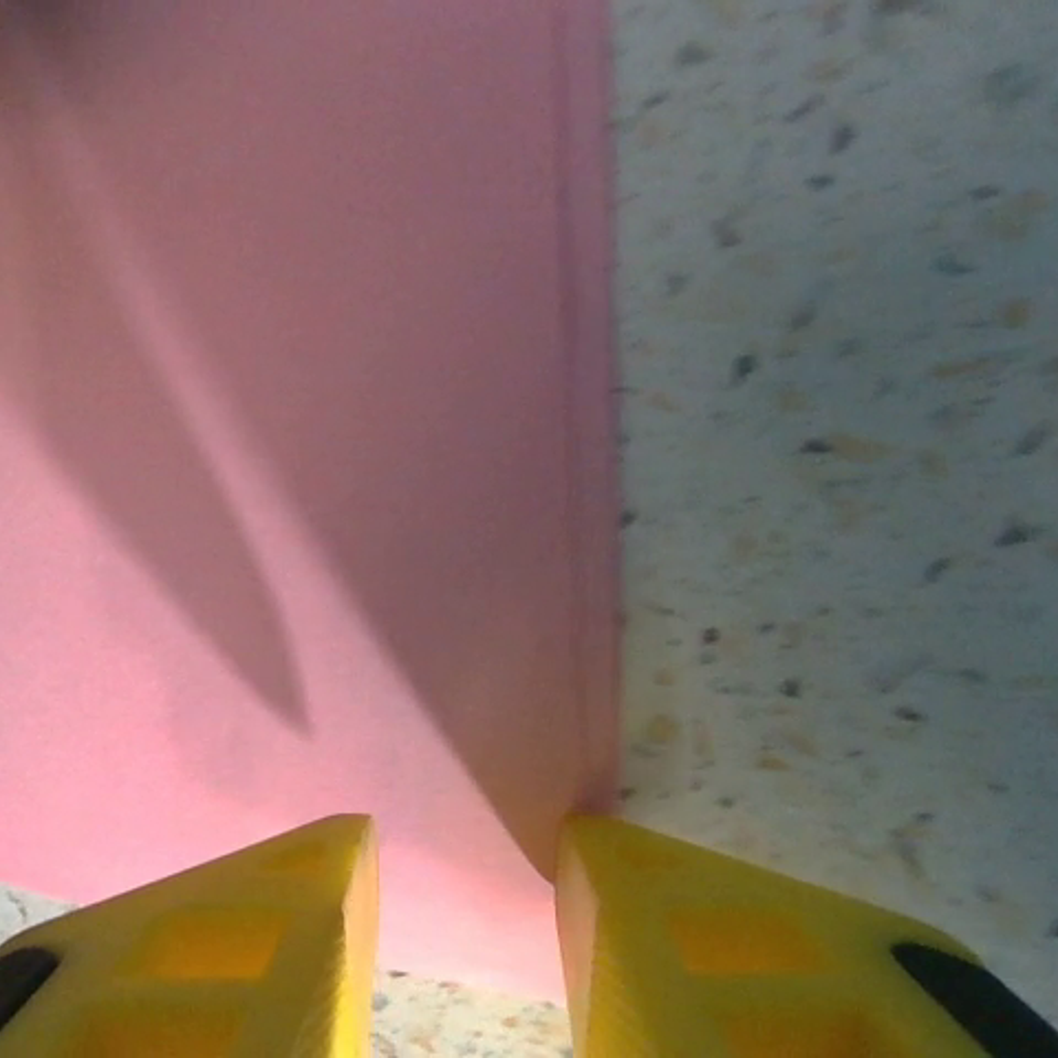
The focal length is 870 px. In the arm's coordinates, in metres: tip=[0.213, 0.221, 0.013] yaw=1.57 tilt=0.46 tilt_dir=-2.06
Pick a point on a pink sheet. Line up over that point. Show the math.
Pink sheet: pixel (236, 276)
Spot straight below the gripper: (484, 831)
Offset right in the image: about -0.027 m
Offset up in the image: about 0.061 m
Image right, in the arm's axes = (cos(yaw), sin(yaw)) = (cos(1.57), sin(1.57)) = (0.001, 1.000)
Image up, in the arm's axes = (-sin(yaw), cos(yaw)) = (-1.000, 0.001)
Move = offset right * image right + offset up * image up = -0.027 * (0.001, 1.000) + 0.061 * (-1.000, 0.001) = (-0.061, -0.027) m
New position = tip + move = (0.213, 0.221) + (-0.061, -0.027) = (0.152, 0.194) m
Length of the move = sqrt((-0.061)^2 + (-0.027)^2) = 0.067 m
Lined up before moving (within 0.02 m)? 0.067 >= 0.02, so no
